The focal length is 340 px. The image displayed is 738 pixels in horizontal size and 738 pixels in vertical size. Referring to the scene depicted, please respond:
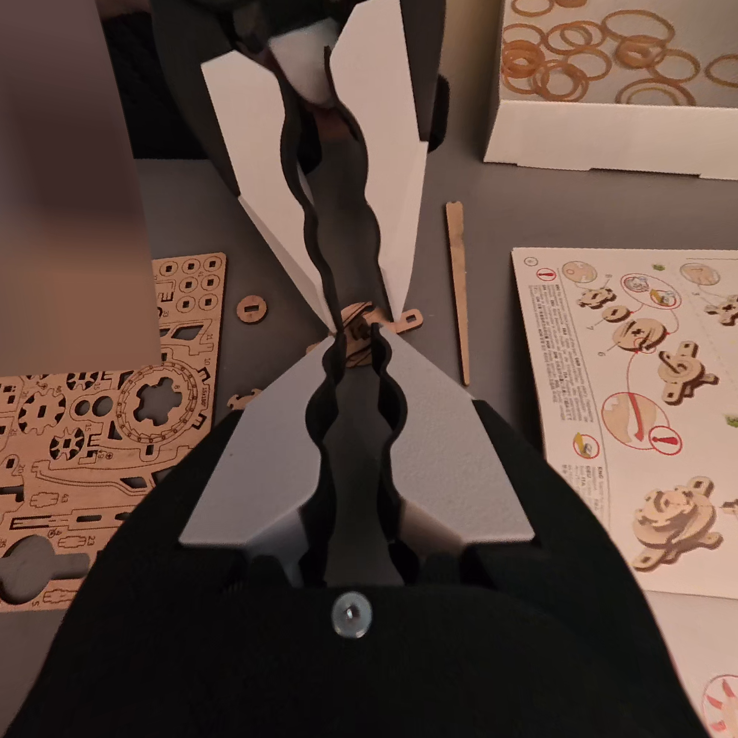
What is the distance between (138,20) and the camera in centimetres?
24.9

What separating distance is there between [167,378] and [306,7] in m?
0.156

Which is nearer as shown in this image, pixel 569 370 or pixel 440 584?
pixel 440 584

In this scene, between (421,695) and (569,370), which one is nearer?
(421,695)

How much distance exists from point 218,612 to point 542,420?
0.123 m

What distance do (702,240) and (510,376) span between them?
4.80 inches

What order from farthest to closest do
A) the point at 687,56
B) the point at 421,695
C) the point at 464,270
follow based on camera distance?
the point at 687,56 → the point at 464,270 → the point at 421,695

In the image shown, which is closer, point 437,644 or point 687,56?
point 437,644

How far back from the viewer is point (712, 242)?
0.176 metres

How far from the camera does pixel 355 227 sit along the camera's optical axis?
192 mm

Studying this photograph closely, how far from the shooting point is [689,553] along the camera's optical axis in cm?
11.9

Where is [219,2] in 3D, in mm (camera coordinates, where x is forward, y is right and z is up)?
(108, -47, 114)

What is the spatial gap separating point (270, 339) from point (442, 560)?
0.136m

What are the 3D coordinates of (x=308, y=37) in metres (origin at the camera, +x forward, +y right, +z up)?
(0.127, -0.023, 0.121)

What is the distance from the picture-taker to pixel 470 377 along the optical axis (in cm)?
15.8

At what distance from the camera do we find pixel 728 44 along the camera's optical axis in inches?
8.79

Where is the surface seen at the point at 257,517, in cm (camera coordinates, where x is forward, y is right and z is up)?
(6.7, -2.2, -2.9)

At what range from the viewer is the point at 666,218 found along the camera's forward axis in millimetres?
182

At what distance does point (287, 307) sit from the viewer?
17.7 cm

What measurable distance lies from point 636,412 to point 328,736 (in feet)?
0.467

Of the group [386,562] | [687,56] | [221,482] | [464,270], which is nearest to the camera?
[221,482]

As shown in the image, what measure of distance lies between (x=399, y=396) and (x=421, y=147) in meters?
0.087

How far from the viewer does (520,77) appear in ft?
0.736
